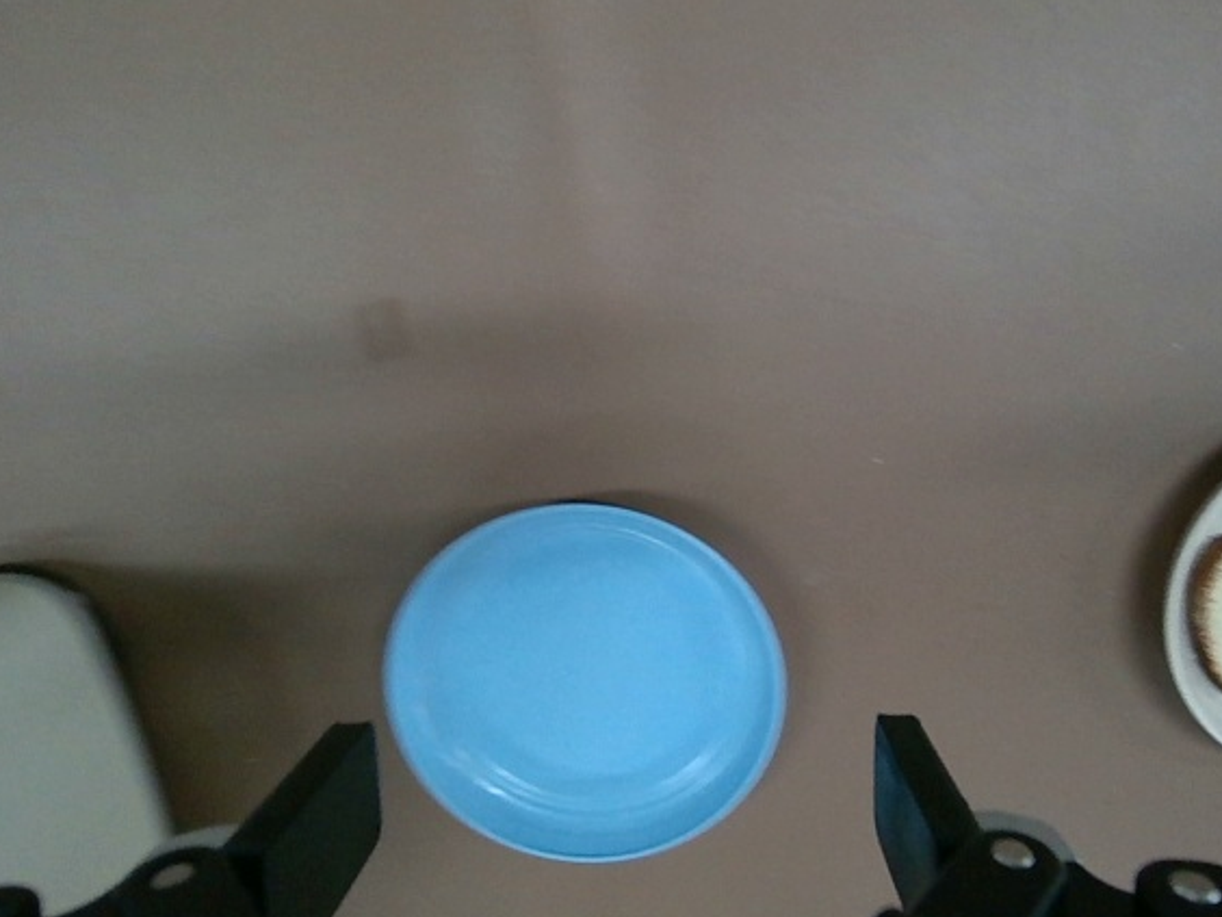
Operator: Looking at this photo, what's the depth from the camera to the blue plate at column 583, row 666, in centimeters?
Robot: ~43.7 cm
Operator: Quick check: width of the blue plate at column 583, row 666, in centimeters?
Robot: ~20.1 cm
